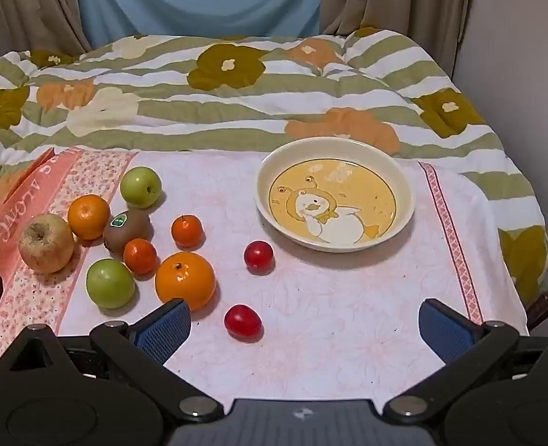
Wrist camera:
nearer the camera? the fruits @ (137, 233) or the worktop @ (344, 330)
worktop

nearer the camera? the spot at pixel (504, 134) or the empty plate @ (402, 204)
empty plate @ (402, 204)

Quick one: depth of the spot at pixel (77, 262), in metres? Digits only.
0.405

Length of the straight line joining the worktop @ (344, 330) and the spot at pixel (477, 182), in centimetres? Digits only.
57.1

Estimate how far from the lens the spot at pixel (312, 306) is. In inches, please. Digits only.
14.4

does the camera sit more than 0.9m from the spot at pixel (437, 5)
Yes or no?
yes

